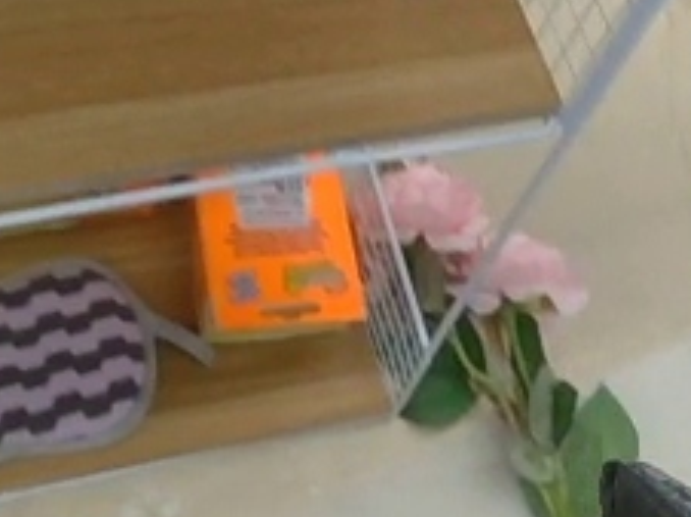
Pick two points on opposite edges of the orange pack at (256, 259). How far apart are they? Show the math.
Real size ≈ 7.3 cm
Edge pixels: (200, 268), (354, 246)
Size in the image = sqrt((354 - 200)^2 + (268 - 246)^2) = 156 px
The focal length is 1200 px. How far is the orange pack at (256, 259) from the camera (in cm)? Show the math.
Depth = focal length * real size / size in the image = 1200 * 7.3 / 156 = 56.2 cm
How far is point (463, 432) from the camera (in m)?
0.60
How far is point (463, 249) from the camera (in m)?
0.57
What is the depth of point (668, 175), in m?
0.69
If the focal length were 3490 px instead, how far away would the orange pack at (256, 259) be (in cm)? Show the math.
Depth = focal length * real size / size in the image = 3490 * 7.3 / 156 = 163.3 cm
